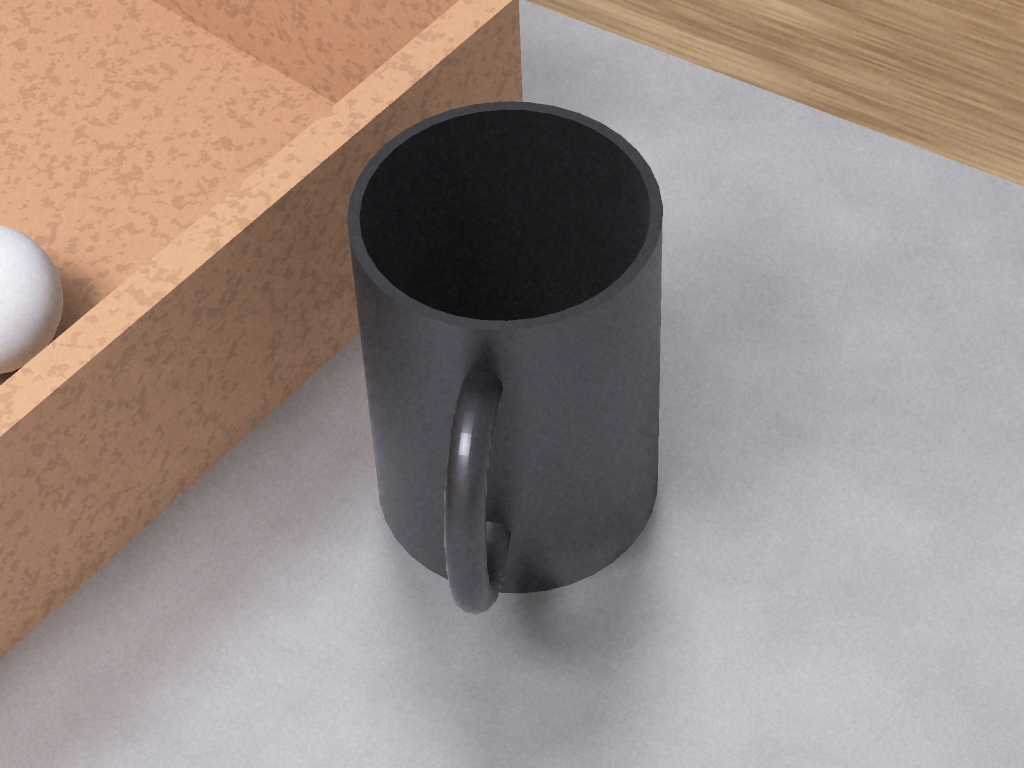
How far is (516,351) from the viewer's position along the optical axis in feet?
2.034

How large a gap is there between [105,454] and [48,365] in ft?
0.121

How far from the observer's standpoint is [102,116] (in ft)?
2.669

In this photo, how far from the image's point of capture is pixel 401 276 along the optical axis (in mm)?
688

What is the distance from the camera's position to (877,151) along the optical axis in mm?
797

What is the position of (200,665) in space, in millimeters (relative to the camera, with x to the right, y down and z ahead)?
(-82, 74, 684)

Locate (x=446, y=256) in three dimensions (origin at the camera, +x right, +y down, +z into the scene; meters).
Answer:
(-0.017, -0.034, 0.697)

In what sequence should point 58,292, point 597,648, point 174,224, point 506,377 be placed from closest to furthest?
point 506,377, point 597,648, point 58,292, point 174,224

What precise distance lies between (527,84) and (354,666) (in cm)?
22.3

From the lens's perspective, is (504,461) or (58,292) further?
(58,292)

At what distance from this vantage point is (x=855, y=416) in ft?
2.397

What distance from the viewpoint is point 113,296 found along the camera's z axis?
2.190 ft

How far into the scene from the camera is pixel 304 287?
2.362ft

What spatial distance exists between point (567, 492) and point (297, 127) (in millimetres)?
195

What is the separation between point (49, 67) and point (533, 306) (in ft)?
0.671

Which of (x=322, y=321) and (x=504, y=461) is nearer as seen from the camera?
(x=504, y=461)

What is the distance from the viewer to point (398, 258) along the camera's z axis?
2.236 feet
